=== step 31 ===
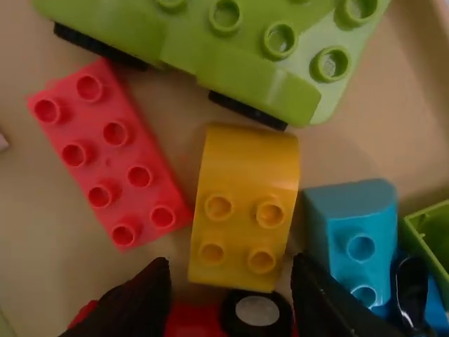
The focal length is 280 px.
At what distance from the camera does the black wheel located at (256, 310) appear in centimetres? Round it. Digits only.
10
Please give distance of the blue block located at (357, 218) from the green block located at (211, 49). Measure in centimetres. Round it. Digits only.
7
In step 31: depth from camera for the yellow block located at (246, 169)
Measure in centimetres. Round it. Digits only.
9
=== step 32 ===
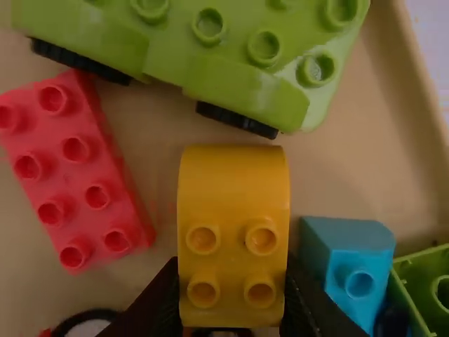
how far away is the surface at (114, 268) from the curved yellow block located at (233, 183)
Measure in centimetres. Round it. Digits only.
7
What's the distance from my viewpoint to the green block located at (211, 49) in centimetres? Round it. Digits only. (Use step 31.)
8
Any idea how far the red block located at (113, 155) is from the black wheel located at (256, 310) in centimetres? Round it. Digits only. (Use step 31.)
8
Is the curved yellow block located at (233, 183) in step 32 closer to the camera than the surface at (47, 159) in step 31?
Yep.
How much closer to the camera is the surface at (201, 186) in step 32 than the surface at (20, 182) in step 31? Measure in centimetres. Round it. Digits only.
3
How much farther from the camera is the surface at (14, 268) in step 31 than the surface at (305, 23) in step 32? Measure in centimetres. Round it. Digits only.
5
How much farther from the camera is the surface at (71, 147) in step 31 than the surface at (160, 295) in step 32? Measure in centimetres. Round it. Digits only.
3
